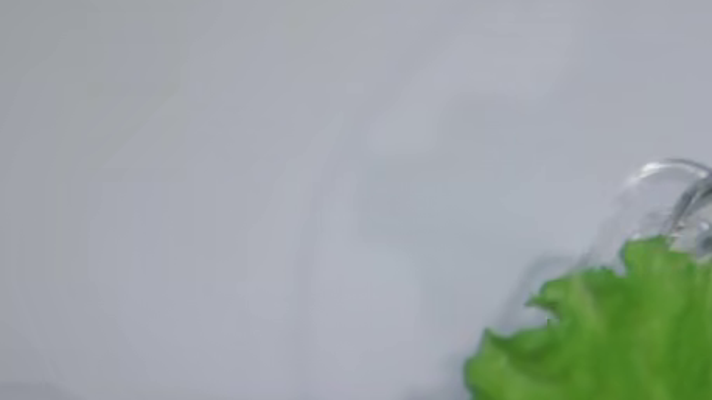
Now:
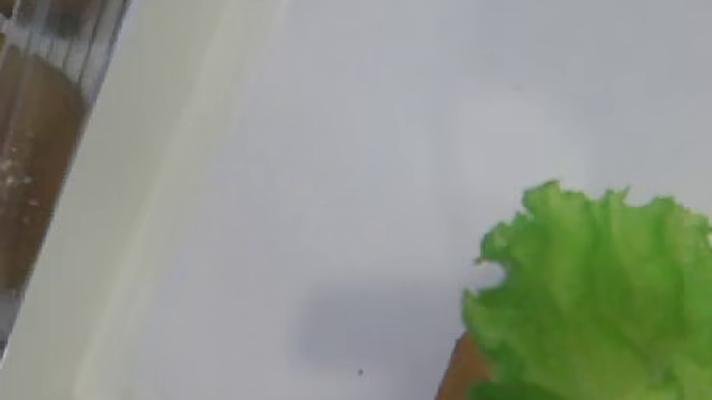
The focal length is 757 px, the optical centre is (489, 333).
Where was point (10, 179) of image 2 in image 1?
out of view
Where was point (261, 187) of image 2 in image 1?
out of view
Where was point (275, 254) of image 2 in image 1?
out of view
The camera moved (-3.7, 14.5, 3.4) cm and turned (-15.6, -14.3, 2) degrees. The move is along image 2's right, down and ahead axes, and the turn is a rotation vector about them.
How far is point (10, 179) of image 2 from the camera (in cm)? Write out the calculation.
In image 1: out of view, so can't triangulate
Depth: about 28.0 cm
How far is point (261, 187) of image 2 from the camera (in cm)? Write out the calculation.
In image 1: out of view, so can't triangulate
Depth: about 24.1 cm
